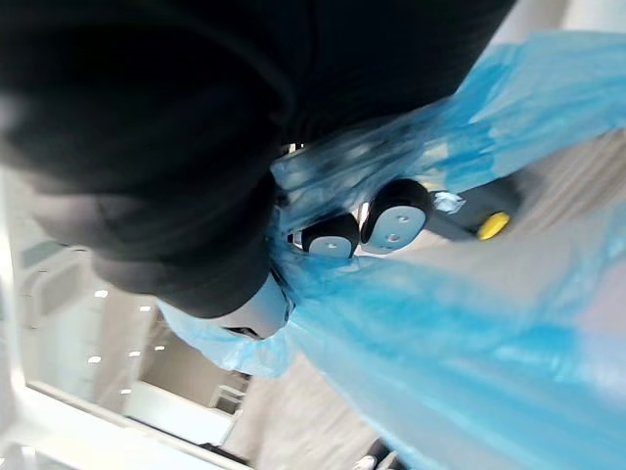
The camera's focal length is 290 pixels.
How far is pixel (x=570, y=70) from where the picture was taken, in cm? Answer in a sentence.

Pixel (x=570, y=70) lies at roughly 13.8 cm from the camera.

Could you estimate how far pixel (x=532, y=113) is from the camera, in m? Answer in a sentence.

From the lens, pixel (x=532, y=113) is about 0.135 m away.

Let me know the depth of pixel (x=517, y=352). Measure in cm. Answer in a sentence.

Pixel (x=517, y=352) appears at a camera distance of 14.6 cm.

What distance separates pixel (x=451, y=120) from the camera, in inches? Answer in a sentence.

The camera is separated from pixel (x=451, y=120) by 4.2 in.

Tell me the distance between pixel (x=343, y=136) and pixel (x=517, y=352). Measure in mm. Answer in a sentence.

The estimated distance from pixel (x=517, y=352) to pixel (x=343, y=136) is 142 mm.

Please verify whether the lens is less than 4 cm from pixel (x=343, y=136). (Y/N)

N

